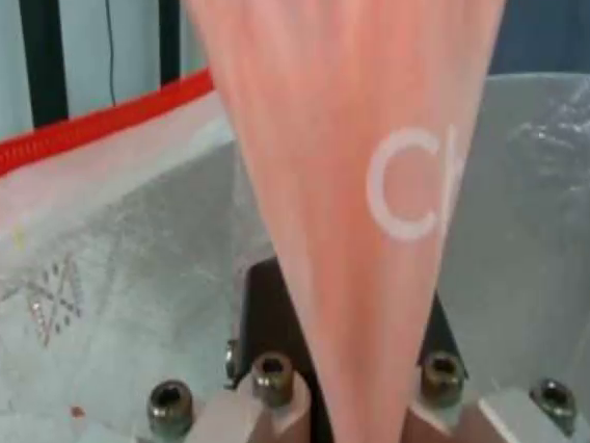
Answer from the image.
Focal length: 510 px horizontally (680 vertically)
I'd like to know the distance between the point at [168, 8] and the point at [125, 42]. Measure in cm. about 19.3 centimetres
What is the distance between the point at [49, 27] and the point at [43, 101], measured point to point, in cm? about 8.4 centimetres
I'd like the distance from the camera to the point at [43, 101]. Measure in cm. about 77.8 centimetres
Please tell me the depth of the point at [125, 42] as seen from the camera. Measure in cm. about 106.2 centimetres
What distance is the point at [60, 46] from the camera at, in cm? about 77.4 centimetres
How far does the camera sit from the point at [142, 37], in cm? about 114.6 centimetres
